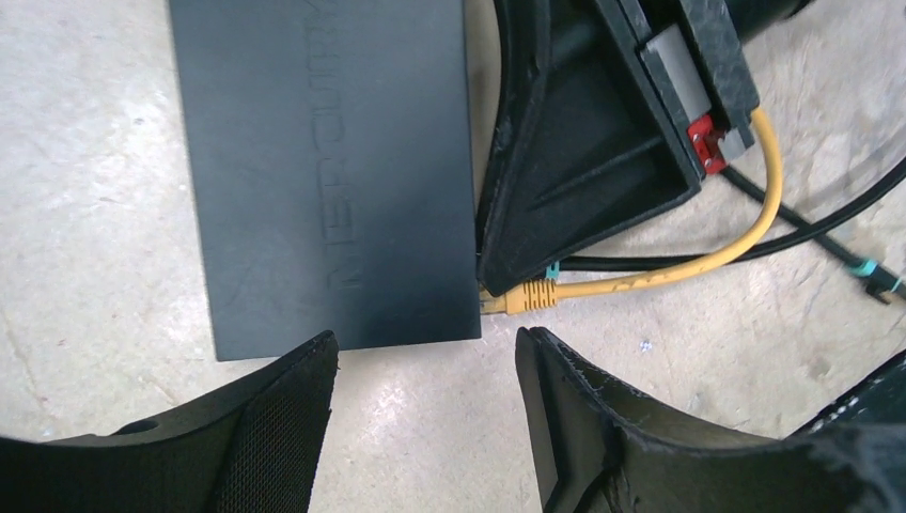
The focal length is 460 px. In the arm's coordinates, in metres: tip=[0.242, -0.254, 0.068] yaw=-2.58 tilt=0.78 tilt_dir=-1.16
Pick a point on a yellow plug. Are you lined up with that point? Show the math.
Yellow plug: at (533, 296)
Where the gripper would land if it went straight down: (427, 317)
Gap right in the picture ≈ 0.043 m
Gap up in the picture ≈ 0.007 m
Picture right, in the arm's axes = (cos(yaw), sin(yaw)) = (cos(-2.58), sin(-2.58)) = (-0.846, -0.533)
Picture up, in the arm's axes = (-sin(yaw), cos(yaw)) = (0.533, -0.846)
Move = gap right × picture right + gap up × picture up = 0.043 × (-0.846, -0.533) + 0.007 × (0.533, -0.846) = (-0.033, -0.029) m
New position = tip + move = (0.242, -0.254) + (-0.033, -0.029) = (0.209, -0.283) m
Length of the move = √((-0.033)² + (-0.029)²) = 0.044 m
Lined up (within 0.02 m)? 0.044 ≥ 0.02, so no
